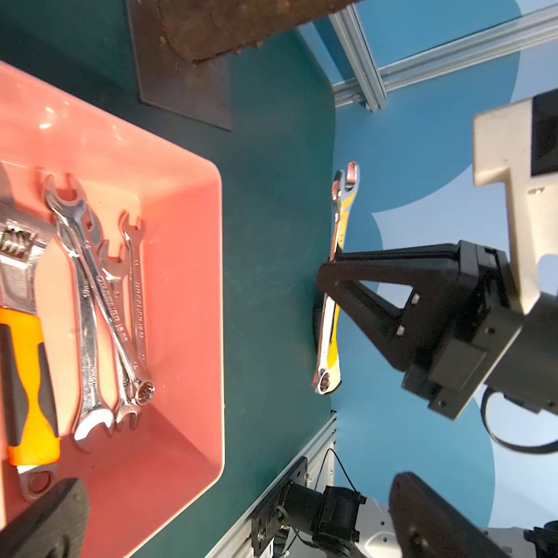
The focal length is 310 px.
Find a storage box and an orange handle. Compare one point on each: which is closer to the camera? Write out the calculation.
Storage box: pixel (148, 469), depth ≈ 25.0 cm
Orange handle: pixel (30, 409), depth ≈ 19.4 cm
Compare the depths: 19.4 < 25.0
Closer: orange handle
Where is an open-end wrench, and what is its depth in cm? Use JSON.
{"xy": [95, 413], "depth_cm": 24.2}
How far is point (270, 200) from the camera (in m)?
0.458
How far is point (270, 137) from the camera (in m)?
0.449
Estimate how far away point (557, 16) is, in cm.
48.8
